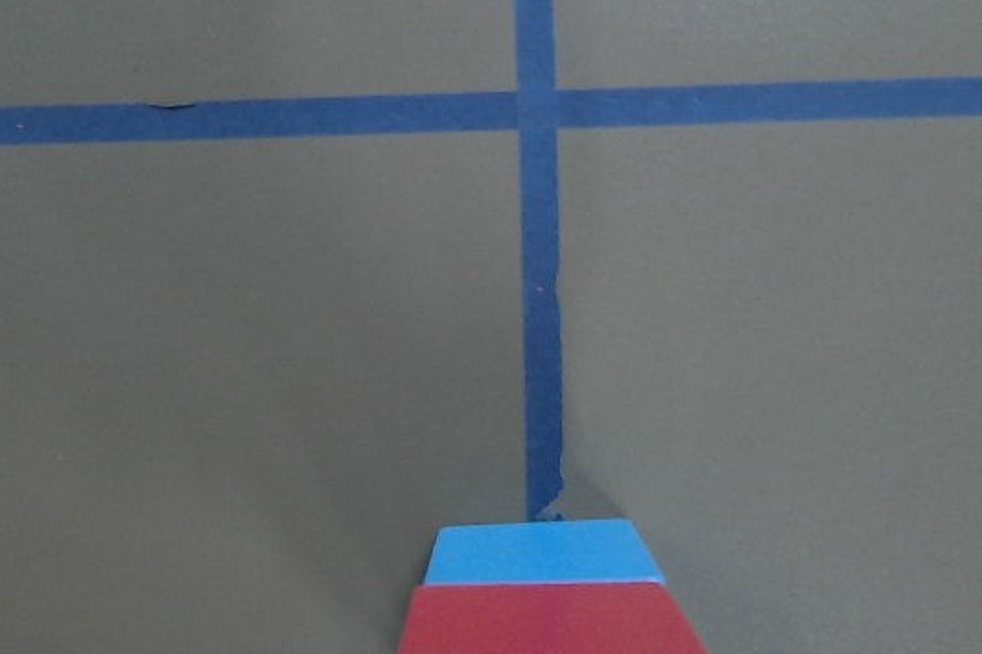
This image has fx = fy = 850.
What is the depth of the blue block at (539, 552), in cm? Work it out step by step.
Actual size ≈ 4.9 cm
Edges: (433, 553), (649, 551)
Size in the image = √((649 − 433)² + (553 − 551)²) = 216 px
Distance = focal length × actual size / size in the image = 850 × 4.9 / 216 = 19.3 cm
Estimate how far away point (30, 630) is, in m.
0.23
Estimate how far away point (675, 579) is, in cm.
22.5
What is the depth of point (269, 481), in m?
0.23
